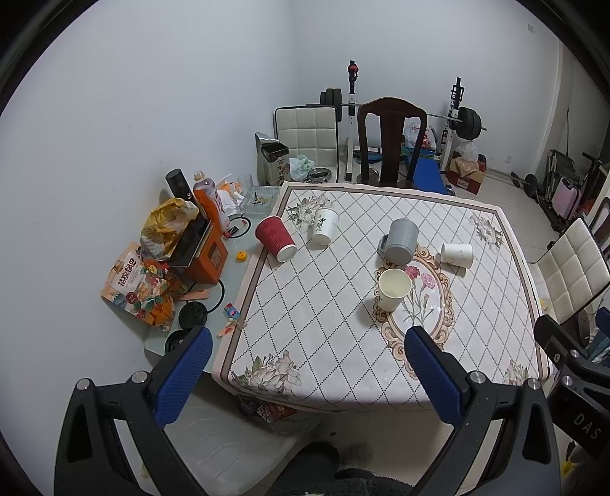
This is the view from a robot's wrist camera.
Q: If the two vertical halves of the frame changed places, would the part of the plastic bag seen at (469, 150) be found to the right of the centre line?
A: no
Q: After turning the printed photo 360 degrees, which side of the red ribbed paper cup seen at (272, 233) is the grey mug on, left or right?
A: right
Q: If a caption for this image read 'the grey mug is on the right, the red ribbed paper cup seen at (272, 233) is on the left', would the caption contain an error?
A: no
